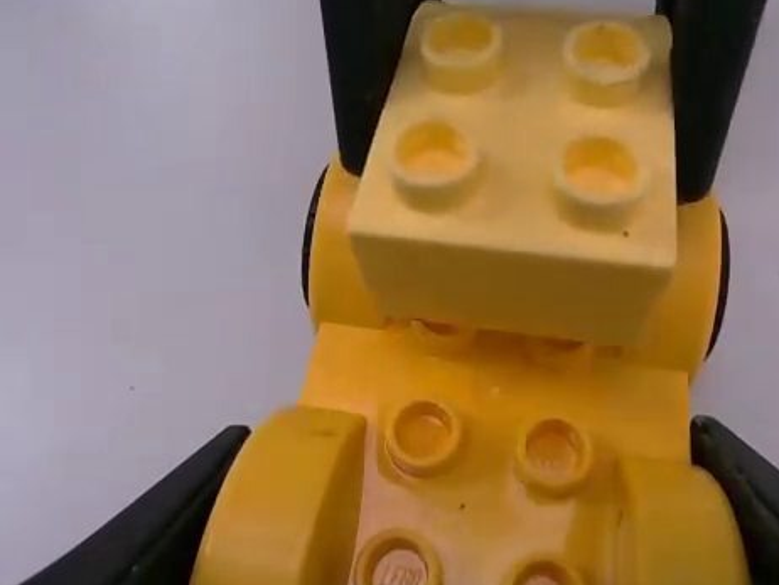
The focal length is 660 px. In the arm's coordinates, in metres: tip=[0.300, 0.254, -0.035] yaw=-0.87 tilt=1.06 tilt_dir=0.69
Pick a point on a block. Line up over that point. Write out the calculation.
Block: at (513, 209)
Spot straight below the gripper: (465, 460)
Gap right in the picture ≈ 0.004 m
Gap up in the picture ≈ 0.015 m
Picture right, in the arm's axes = (cos(yaw), sin(yaw)) = (cos(-0.87), sin(-0.87)) = (0.645, -0.764)
Picture up, in the arm's axes = (-sin(yaw), cos(yaw)) = (0.764, 0.645)
Move = gap right · picture right + gap up · picture up = 0.004 · (0.645, -0.764) + 0.015 · (0.764, 0.645) = (0.014, 0.007) m
Goal = tip + move = (0.300, 0.254) + (0.014, 0.007) = (0.314, 0.261) m
Length of the move = √(0.014² + 0.007²) = 0.016 m
Already lined up (within 0.02 m)? 0.016 < 0.02, so yes
